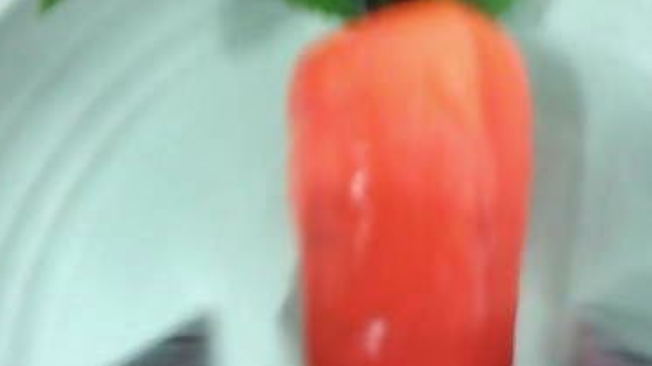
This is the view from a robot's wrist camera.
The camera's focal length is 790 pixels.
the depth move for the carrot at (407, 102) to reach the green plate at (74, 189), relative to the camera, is farther
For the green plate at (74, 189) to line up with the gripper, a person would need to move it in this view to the right.
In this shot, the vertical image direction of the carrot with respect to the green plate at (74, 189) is up.
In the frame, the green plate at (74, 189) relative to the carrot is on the left.
